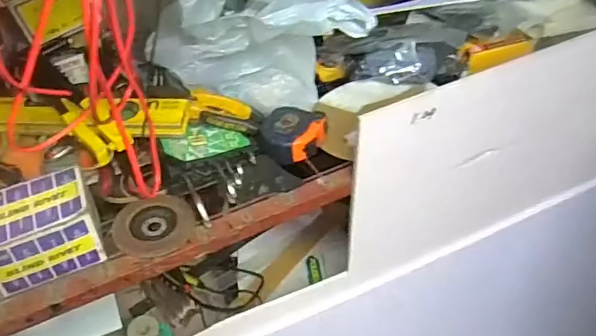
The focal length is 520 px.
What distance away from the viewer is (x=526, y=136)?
108.1 centimetres

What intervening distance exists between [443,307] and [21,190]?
1172 millimetres

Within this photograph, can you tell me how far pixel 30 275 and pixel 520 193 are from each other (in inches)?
38.37

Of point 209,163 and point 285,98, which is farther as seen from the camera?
point 285,98

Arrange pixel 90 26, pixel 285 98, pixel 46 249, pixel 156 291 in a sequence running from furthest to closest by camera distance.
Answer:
pixel 156 291 → pixel 285 98 → pixel 46 249 → pixel 90 26

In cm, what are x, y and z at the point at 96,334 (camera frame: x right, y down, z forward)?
(-30.7, 25.0, 78.0)

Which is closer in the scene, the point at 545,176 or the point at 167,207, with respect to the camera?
the point at 167,207

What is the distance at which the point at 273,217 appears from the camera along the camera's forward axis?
2.073 ft

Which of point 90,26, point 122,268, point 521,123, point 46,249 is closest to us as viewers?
point 90,26

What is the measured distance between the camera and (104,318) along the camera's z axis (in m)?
0.775

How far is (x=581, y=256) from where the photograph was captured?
1.271 metres

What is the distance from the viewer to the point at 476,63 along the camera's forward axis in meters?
0.828

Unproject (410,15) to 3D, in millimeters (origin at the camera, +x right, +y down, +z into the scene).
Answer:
(185, -256, 873)

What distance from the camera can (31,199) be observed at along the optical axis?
0.519 meters

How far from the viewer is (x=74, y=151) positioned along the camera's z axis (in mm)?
672

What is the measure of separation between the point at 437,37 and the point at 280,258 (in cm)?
50.3

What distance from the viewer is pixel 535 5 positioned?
878mm

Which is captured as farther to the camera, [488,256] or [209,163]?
[488,256]

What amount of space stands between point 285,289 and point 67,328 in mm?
381

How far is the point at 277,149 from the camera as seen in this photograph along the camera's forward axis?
2.167 ft

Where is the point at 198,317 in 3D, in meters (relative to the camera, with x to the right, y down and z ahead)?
(-0.172, 0.251, 0.891)

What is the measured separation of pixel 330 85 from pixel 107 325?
1.636ft

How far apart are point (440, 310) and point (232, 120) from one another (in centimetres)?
99.2
